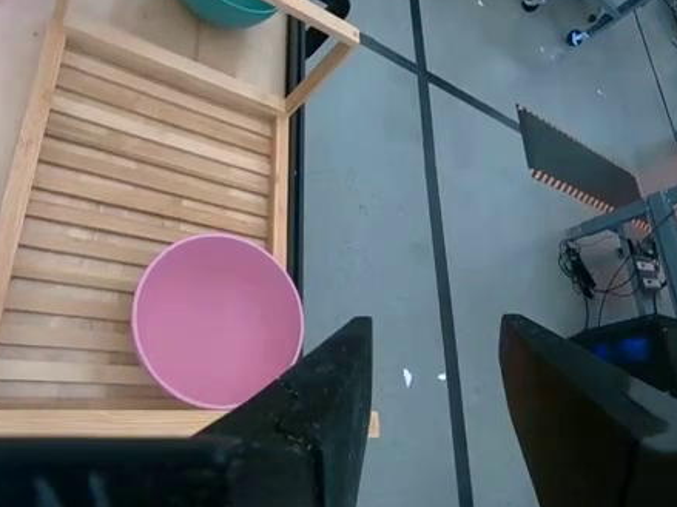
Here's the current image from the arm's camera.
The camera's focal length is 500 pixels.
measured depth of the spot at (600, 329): 2.2 meters
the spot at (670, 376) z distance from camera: 1.9 meters
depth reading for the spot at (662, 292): 2.5 meters
